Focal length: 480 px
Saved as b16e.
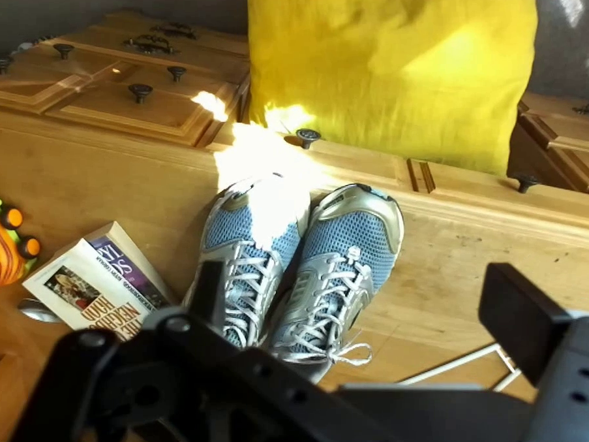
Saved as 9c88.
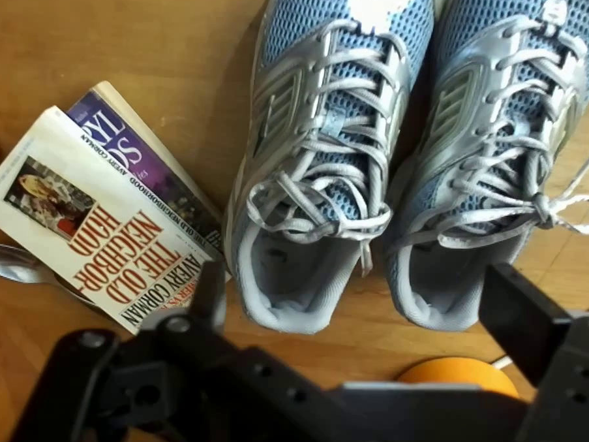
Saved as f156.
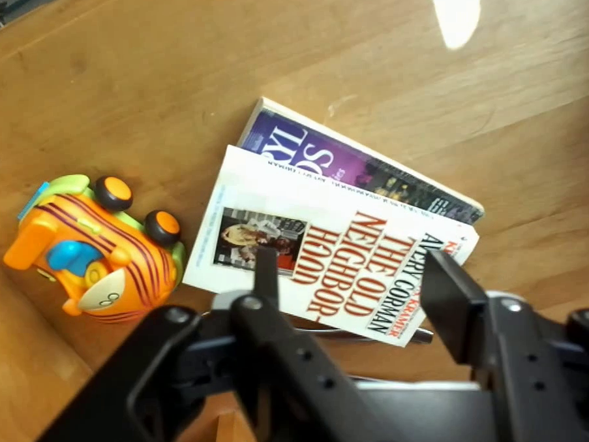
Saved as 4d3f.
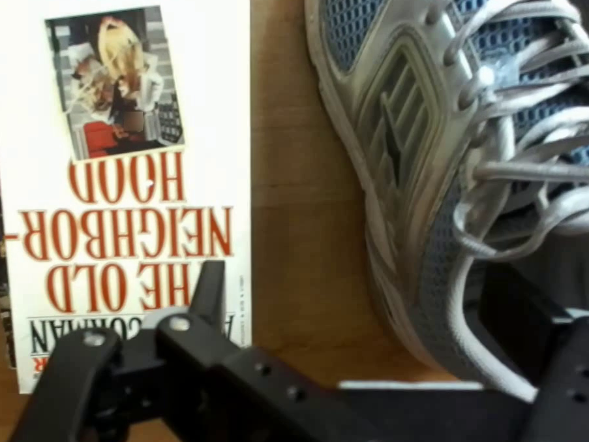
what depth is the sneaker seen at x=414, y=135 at About 18.6 centimetres
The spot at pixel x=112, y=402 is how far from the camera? About 10.3 centimetres
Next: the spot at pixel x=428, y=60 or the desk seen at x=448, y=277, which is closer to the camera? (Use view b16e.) The desk seen at x=448, y=277
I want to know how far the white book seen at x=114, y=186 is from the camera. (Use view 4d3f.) About 20.0 centimetres
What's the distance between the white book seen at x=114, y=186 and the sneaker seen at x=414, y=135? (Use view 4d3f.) About 12.4 centimetres
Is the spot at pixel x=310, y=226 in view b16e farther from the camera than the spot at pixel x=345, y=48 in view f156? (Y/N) Y
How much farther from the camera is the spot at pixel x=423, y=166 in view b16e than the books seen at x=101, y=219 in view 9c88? 26.4 centimetres
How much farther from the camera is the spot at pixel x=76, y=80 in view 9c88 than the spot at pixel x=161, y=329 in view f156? 24.0 centimetres
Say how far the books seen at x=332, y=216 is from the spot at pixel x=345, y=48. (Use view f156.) About 10.7 centimetres
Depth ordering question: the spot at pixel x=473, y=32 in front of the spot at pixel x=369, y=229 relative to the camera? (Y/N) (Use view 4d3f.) Y
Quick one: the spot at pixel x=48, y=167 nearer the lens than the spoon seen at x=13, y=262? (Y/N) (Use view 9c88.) Y
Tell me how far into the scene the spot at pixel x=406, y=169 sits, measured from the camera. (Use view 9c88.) About 33.6 centimetres
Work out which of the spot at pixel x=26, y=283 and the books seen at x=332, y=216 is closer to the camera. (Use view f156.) The books seen at x=332, y=216
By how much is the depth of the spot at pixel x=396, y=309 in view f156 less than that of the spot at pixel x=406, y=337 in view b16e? 25.8 centimetres
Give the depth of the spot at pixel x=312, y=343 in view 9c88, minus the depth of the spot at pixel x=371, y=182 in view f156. 12.5 centimetres
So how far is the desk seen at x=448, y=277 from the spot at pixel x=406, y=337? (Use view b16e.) About 10.3 centimetres
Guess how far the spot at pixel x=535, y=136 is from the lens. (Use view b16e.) About 87.1 centimetres
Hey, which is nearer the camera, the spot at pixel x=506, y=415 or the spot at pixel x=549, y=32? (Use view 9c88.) The spot at pixel x=506, y=415
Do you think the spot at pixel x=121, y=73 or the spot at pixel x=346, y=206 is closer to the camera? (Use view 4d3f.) The spot at pixel x=121, y=73
